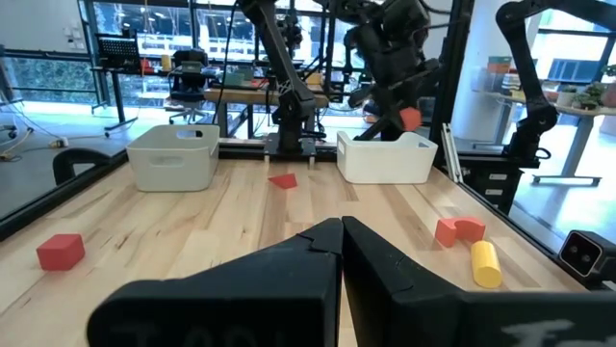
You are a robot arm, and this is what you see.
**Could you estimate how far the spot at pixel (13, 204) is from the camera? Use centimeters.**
217 centimetres

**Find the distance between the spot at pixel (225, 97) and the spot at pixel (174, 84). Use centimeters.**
206 centimetres

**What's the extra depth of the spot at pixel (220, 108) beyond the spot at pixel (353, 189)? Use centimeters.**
144 centimetres

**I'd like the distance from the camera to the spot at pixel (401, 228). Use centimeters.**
49 centimetres

